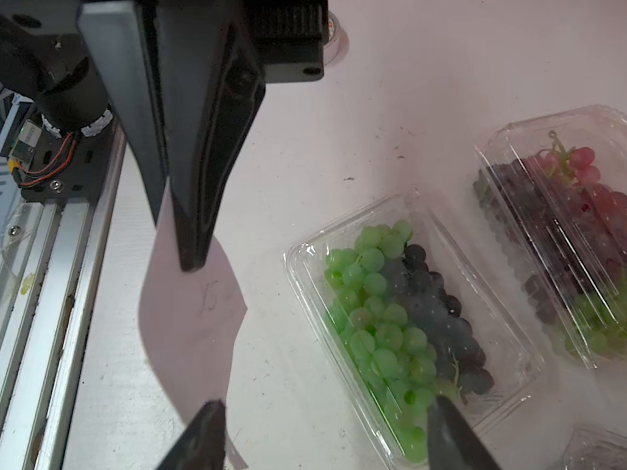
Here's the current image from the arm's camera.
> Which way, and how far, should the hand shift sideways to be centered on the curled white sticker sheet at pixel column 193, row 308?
Left: 47 millimeters.
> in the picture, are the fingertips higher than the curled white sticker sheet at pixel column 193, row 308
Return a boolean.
False.
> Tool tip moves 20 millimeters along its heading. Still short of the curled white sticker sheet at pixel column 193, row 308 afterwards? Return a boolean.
True
